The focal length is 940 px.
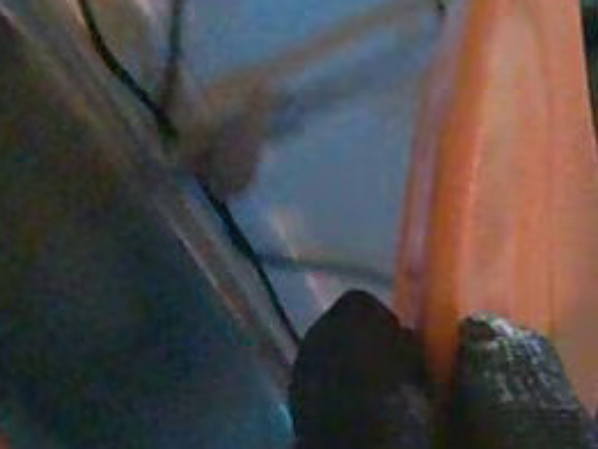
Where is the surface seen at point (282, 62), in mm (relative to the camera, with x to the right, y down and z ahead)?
(-10, -99, 575)

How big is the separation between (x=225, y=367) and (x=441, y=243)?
52.3 centimetres

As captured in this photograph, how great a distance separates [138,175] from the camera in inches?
20.26

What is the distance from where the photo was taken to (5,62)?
417 mm

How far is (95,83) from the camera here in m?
0.489

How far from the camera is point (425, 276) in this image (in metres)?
0.089

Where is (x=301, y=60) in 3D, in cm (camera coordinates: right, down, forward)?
(0.2, -10.1, 57.7)

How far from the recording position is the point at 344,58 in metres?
0.582

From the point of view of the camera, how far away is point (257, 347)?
0.624 metres

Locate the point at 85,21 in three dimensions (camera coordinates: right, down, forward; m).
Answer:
(-0.115, -0.110, 0.509)

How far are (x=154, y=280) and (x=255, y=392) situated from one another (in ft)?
0.397

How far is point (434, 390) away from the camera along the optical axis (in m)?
0.081

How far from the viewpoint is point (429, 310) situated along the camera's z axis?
87mm

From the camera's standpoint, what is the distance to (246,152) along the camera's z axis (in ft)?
1.698
